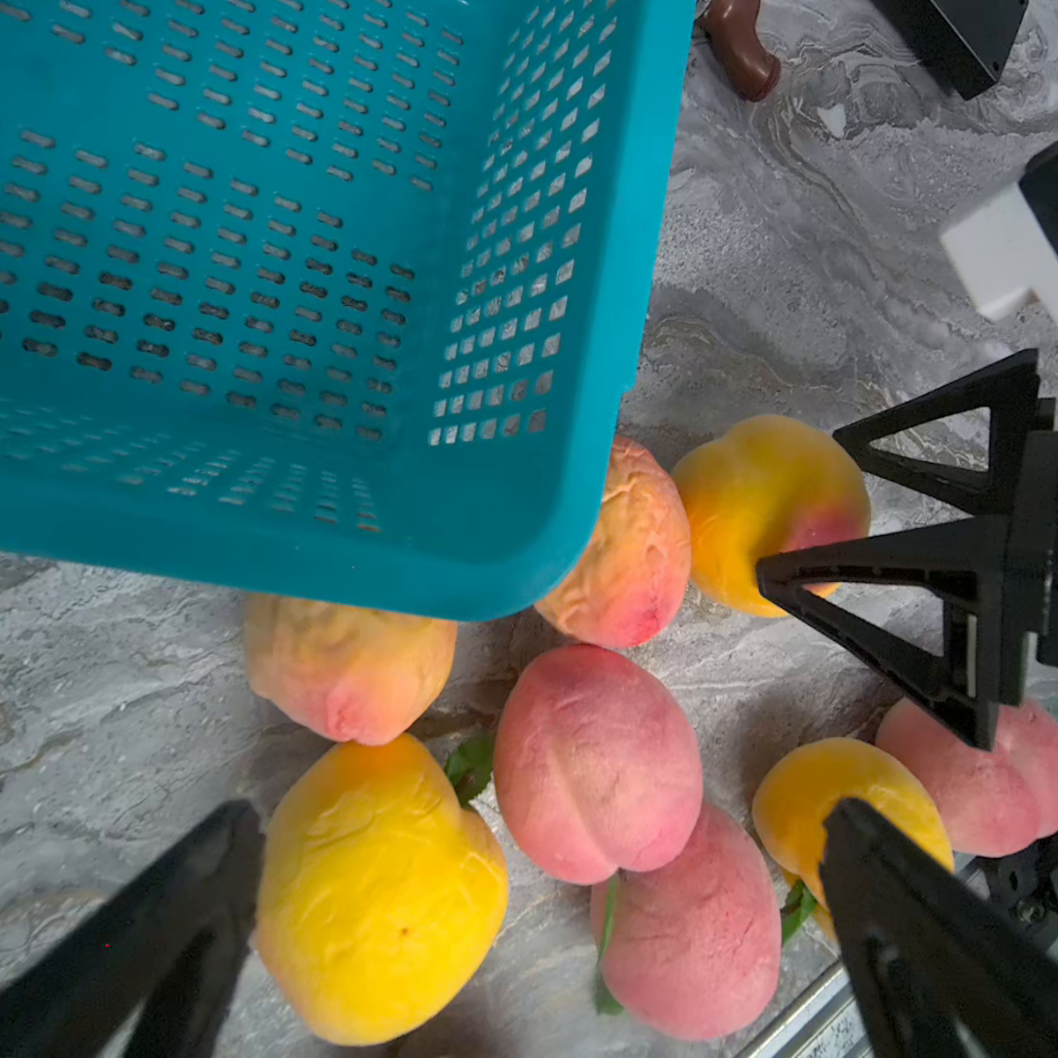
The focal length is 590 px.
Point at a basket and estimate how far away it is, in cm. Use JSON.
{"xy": [182, 288], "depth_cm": 20.8}
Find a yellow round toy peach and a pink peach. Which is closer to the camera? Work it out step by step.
Yellow round toy peach: pixel (352, 670), depth ≈ 16.5 cm
Pink peach: pixel (693, 945), depth ≈ 20.7 cm
Comparison: 16.5 < 20.7
Closer: yellow round toy peach
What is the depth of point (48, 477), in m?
0.115
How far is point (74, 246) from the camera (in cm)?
19.7
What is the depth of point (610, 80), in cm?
17.2
